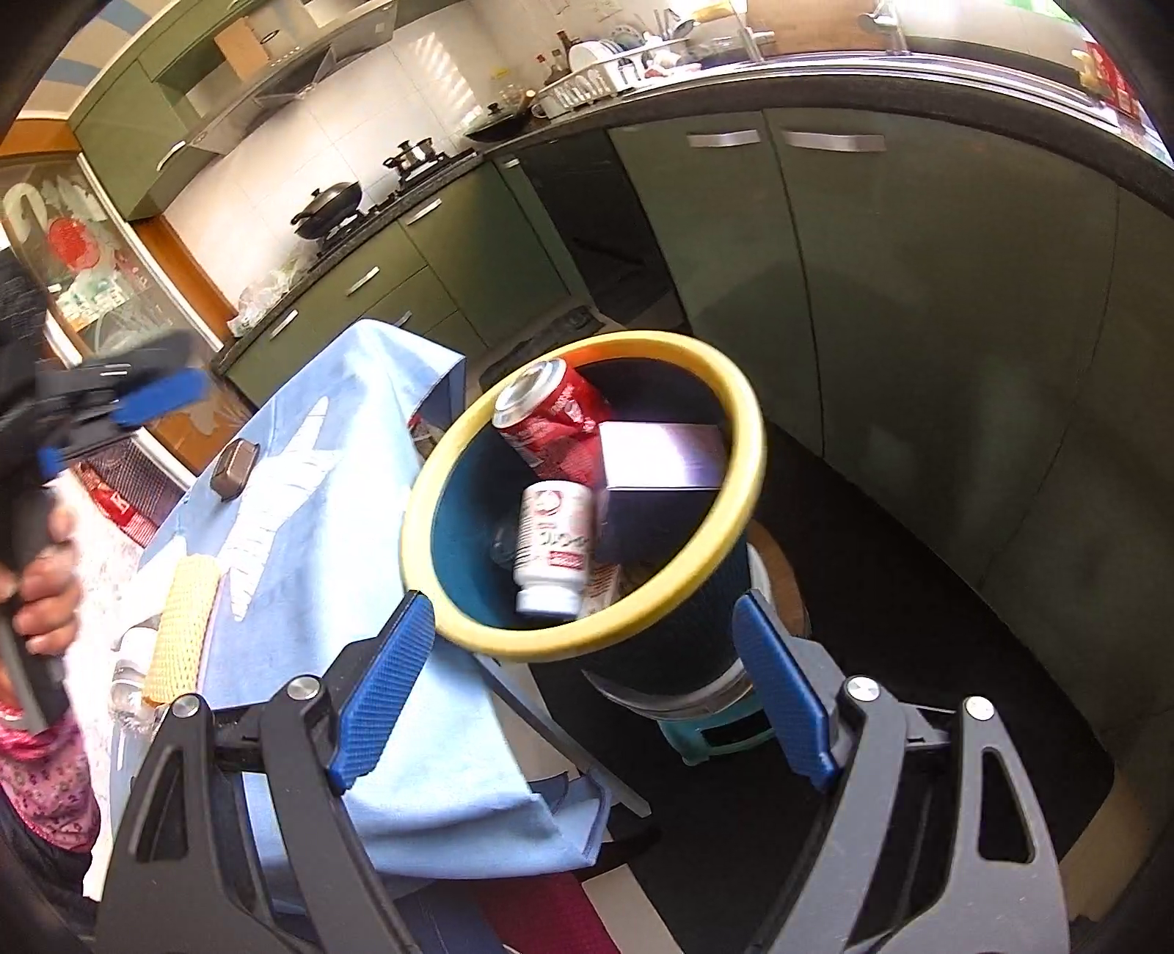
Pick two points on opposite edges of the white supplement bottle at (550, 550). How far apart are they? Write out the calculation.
Actual size ≈ 4.7 cm
Edge pixels: (515, 550), (591, 552)
Size in the image = sqrt((591 - 515)^2 + (552 - 550)^2) = 76 px
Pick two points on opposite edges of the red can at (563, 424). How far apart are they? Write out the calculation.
Actual size ≈ 7.0 cm
Edge pixels: (523, 460), (600, 393)
Size in the image = sqrt((600 - 523)^2 + (460 - 393)^2) = 102 px
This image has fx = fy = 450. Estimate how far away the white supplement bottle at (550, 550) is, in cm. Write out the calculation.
Depth = focal length * actual size / size in the image = 450 * 4.7 / 76 = 27.8 cm
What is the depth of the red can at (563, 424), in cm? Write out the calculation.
Depth = focal length * actual size / size in the image = 450 * 7.0 / 102 = 30.9 cm
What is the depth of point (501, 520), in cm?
34.9
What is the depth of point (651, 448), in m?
0.26
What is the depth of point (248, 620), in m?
0.23
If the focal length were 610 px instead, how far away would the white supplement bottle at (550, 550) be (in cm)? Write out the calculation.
Depth = focal length * actual size / size in the image = 610 * 4.7 / 76 = 37.7 cm
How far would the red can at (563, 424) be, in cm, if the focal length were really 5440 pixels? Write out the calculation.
Depth = focal length * actual size / size in the image = 5440 * 7.0 / 102 = 373.3 cm
